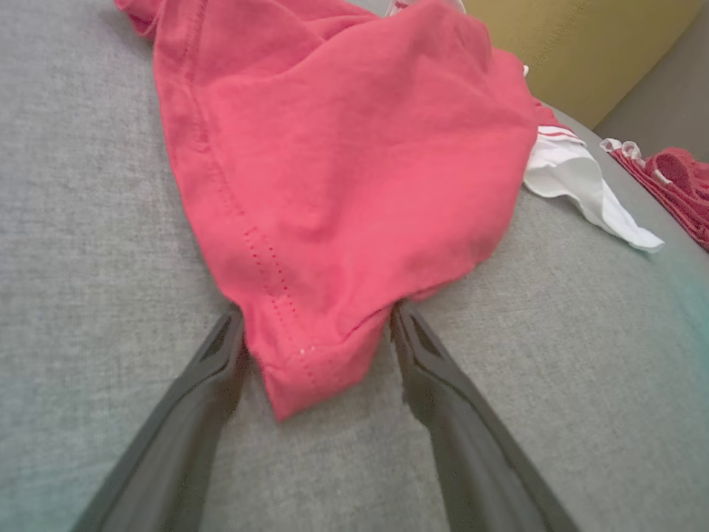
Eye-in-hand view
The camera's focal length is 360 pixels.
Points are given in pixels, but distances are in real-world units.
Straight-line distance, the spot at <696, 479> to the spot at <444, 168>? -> ~18.1 centimetres
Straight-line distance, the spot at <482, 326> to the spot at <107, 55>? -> ~17.1 centimetres
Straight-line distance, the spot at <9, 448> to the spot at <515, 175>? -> ~19.3 centimetres
